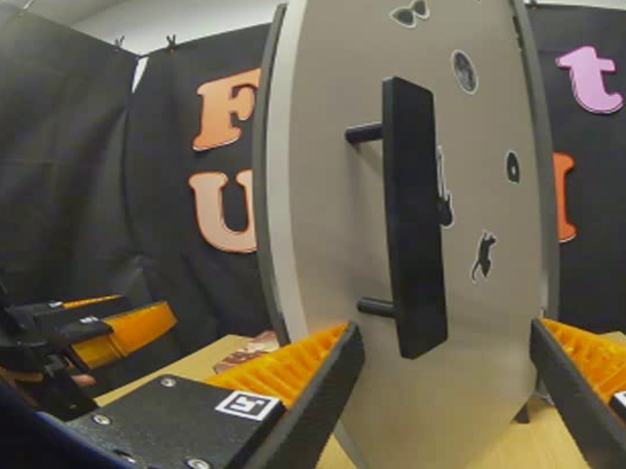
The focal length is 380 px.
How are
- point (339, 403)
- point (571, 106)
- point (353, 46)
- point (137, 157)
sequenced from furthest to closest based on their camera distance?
point (137, 157)
point (571, 106)
point (353, 46)
point (339, 403)

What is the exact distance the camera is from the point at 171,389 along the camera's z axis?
0.293 ft

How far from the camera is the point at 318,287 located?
152mm

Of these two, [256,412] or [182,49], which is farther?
[182,49]

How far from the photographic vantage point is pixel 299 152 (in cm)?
14.7

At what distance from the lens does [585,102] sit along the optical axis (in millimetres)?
690

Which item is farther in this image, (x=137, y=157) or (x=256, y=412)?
(x=137, y=157)

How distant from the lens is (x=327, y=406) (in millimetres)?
108

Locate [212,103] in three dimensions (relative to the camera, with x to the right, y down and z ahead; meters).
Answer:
(-0.302, -0.384, 0.924)

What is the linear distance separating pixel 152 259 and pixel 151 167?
28.6 centimetres

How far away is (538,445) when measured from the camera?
420 mm

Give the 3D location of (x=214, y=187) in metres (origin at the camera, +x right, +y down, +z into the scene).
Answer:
(-0.267, -0.131, 0.939)

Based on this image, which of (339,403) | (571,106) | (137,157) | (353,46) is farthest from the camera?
(137,157)

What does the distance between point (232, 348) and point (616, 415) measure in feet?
3.222

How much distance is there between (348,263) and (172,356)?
1.004 m

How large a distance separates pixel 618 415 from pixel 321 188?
141 mm

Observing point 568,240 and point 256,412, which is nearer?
point 256,412

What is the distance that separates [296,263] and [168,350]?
3.285 ft

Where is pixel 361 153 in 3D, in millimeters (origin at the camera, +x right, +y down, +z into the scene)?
(22, -44, 170)

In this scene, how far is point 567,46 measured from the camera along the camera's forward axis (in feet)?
2.292

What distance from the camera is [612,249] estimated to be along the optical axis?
0.685 meters

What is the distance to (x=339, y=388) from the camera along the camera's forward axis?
0.123 m

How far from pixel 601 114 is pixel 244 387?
103.3 cm
